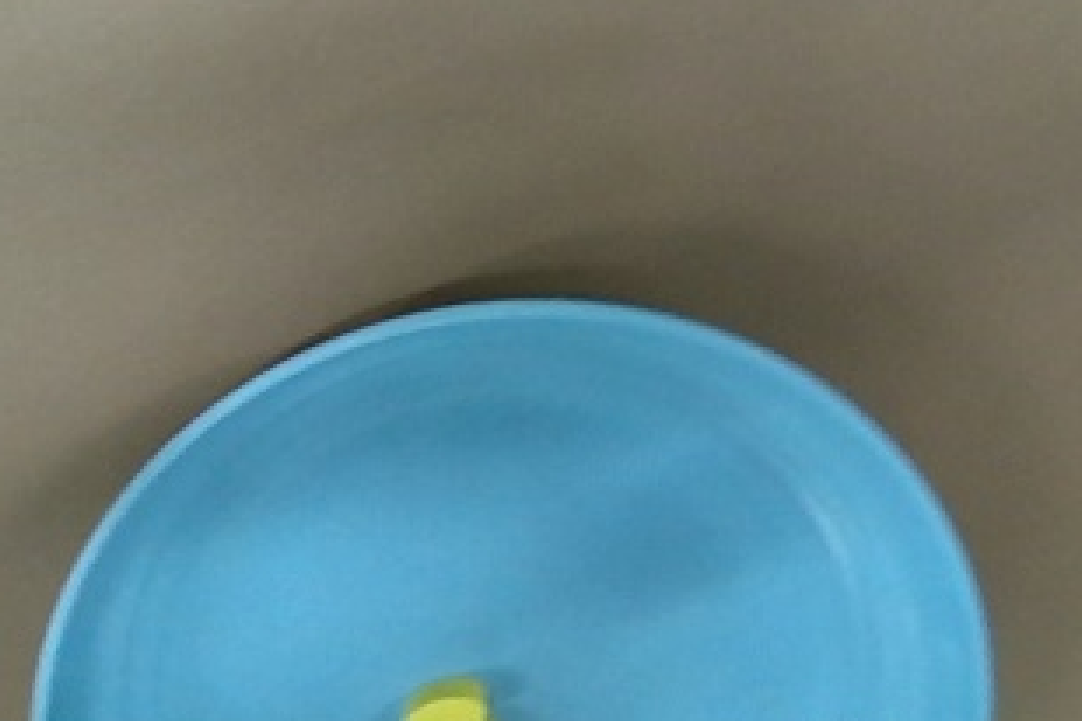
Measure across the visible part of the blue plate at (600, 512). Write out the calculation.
Actual span ≈ 19.2 cm
Edge pixels: (36, 687), (989, 687)
Span in the image = 989 - 36 = 953 px
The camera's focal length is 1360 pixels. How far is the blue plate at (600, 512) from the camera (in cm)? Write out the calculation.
Depth = focal length * actual span / span in the image = 1360 * 19.2 / 953 = 27.4 cm
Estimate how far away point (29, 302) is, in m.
0.271
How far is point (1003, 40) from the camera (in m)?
0.272
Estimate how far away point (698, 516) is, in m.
0.284
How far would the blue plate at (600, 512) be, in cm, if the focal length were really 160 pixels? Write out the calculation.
Depth = focal length * actual span / span in the image = 160 * 19.2 / 953 = 3.2 cm
